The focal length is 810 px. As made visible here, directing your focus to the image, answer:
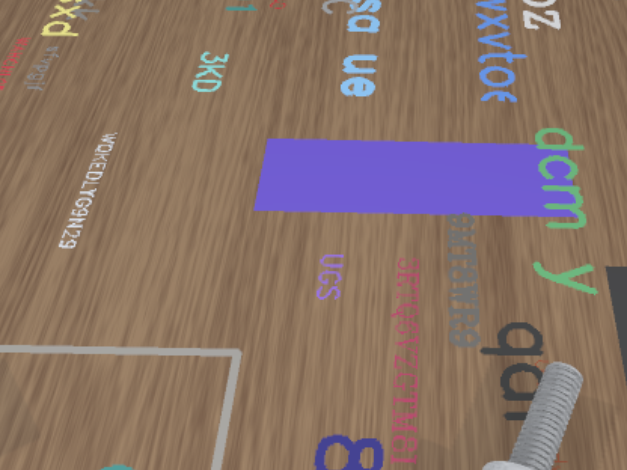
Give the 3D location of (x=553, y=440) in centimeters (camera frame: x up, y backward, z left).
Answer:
(-5.7, -21.5, -6.7)

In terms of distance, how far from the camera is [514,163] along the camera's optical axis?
30.9cm

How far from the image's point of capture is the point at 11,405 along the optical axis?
10.09 inches

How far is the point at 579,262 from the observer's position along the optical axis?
273 millimetres

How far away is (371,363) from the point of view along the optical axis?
25.4cm

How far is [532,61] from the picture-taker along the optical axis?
351 millimetres

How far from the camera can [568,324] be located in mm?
257

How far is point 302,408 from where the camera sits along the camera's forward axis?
9.67 inches

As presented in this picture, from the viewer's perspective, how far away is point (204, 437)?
0.796 ft

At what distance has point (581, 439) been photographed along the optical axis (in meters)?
0.230
